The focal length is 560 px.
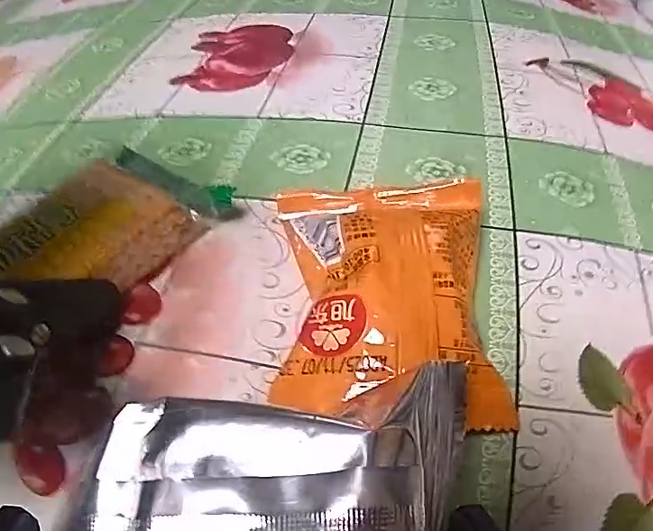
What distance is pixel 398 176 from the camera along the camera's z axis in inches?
8.02

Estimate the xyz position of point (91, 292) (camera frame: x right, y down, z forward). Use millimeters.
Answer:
(-64, 6, 142)

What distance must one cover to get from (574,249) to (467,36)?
175mm

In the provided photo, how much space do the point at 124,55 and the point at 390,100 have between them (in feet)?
0.548

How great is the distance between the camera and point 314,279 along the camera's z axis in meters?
0.160

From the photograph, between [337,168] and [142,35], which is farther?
[142,35]

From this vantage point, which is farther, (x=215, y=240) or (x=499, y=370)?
(x=215, y=240)

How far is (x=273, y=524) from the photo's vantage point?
0.083 metres

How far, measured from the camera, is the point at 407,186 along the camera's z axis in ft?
0.652

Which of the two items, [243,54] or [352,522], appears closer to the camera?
[352,522]

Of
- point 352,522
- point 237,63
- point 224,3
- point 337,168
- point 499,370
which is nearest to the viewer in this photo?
point 352,522

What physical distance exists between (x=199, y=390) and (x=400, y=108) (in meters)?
0.157

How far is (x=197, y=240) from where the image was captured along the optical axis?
18.1 cm

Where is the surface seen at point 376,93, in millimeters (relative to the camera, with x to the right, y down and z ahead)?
(25, -80, 249)

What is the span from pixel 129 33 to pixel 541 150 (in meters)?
0.266

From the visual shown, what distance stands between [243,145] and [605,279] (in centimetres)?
14.4

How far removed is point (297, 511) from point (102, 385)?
0.081 metres

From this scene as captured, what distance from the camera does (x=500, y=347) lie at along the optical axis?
148 mm

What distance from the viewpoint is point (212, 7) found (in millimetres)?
349

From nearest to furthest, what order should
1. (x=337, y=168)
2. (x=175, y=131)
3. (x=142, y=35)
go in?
(x=337, y=168), (x=175, y=131), (x=142, y=35)

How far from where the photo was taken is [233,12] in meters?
0.338

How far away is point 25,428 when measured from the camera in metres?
0.131

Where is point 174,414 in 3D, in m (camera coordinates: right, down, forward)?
(-0.028, 0.027, 0.097)
